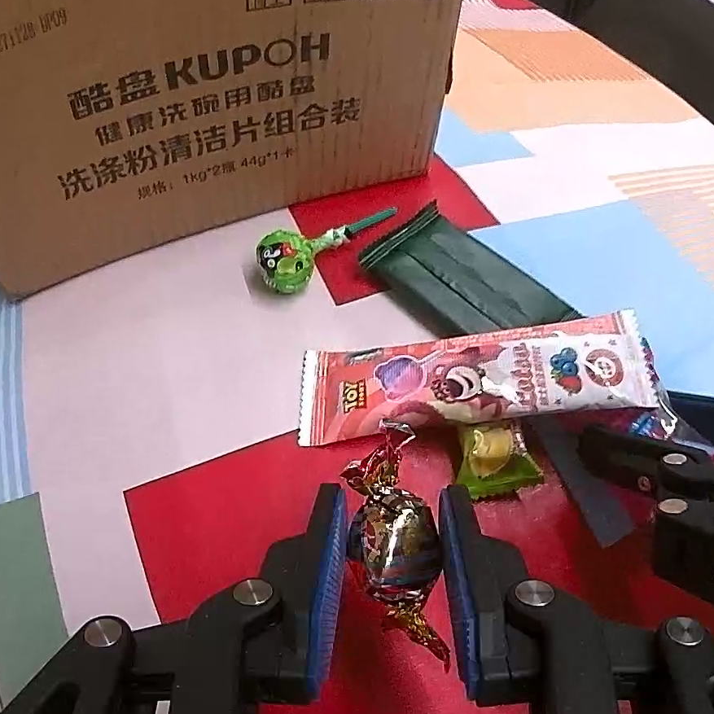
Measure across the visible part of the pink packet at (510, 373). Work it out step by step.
True size ≈ 12.6 cm
Edges: (301, 397), (645, 358)
Size in pixels = √((645 - 301)² + (397 - 358)²) = 346 px
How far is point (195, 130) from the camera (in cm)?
17.4
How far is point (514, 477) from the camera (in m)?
0.165
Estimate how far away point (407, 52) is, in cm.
18.2
